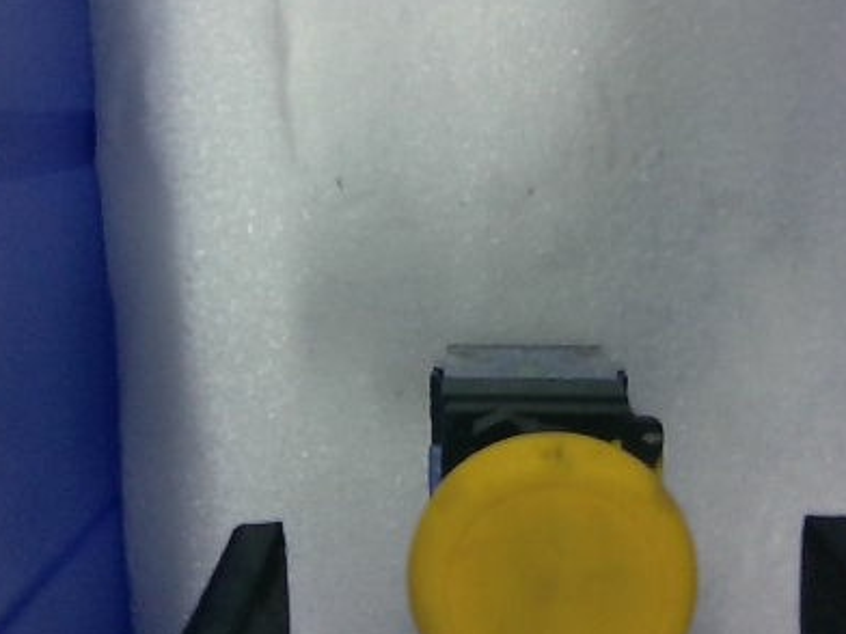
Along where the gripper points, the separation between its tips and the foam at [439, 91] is five centimetres.
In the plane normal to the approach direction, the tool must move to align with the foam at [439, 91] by two centimetres to the left and seven centimetres up.
